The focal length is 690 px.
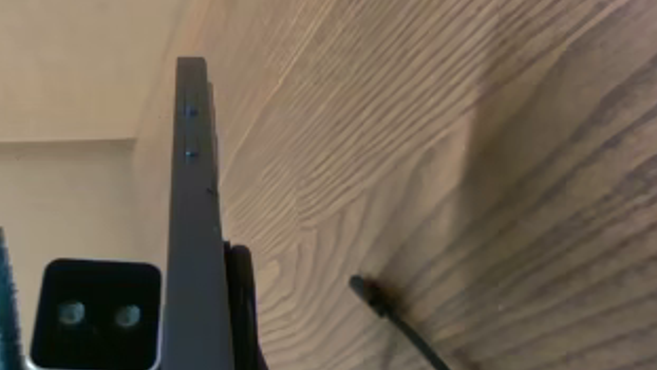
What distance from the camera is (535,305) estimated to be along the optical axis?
0.756ft

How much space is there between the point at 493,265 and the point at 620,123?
7.1cm

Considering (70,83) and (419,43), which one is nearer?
(419,43)

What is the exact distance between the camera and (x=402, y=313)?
303 millimetres

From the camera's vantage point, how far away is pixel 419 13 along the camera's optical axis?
27.3 centimetres

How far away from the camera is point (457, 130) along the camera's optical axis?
0.26 m

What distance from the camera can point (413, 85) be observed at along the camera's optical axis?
282 mm

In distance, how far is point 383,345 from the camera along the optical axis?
12.64 inches

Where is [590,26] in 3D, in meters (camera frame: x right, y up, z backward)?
(0.071, 0.044, -0.202)

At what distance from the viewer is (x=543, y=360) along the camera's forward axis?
0.23 m

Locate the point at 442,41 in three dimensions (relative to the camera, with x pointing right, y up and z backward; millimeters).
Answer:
(41, 53, -261)

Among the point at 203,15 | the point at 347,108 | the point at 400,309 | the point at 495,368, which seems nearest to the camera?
the point at 495,368

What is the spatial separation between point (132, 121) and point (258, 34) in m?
0.45

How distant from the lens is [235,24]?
0.47 meters

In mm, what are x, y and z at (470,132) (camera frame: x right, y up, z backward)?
(49, 19, -252)

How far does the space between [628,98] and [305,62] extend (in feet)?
0.67

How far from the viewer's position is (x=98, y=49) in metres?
0.65

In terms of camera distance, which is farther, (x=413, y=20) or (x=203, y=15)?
(x=203, y=15)

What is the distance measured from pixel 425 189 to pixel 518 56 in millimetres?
70

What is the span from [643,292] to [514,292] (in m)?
0.05

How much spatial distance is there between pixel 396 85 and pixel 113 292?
144 mm

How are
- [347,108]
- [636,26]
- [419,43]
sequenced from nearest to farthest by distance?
[636,26], [419,43], [347,108]

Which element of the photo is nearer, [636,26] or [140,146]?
[636,26]
